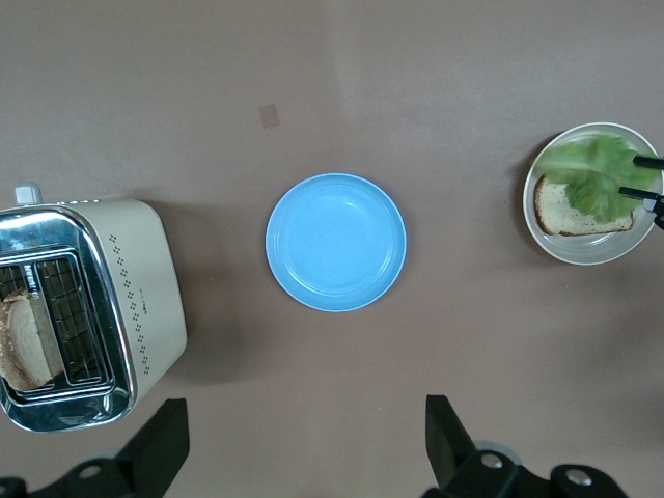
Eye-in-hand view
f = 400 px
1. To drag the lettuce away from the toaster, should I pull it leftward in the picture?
no
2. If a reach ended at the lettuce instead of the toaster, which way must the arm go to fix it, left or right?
left
